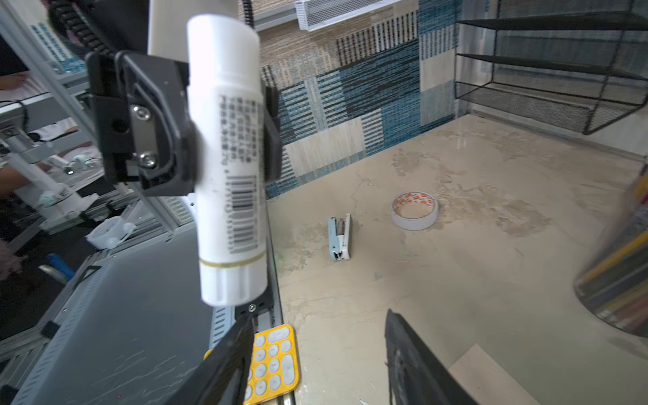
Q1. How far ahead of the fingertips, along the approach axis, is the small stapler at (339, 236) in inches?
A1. 12.2 inches

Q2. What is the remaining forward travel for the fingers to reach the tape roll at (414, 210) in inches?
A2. 14.2 inches

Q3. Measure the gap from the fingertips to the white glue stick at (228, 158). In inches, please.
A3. 2.8 inches

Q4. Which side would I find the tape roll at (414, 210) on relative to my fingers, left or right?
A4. right

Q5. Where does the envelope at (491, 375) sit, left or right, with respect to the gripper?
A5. right

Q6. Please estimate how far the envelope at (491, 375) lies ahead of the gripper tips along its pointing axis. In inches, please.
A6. 3.3 inches

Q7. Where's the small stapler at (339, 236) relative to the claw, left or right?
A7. right

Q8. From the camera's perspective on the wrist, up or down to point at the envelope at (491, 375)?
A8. down

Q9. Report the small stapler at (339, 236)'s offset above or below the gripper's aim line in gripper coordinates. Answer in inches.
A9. down 7.0 inches

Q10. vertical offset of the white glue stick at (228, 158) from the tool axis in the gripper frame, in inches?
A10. up 2.6 inches

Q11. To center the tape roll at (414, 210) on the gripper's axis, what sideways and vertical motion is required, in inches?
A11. right 8.1 inches and down 5.9 inches

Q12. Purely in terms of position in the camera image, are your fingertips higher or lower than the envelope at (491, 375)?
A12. higher

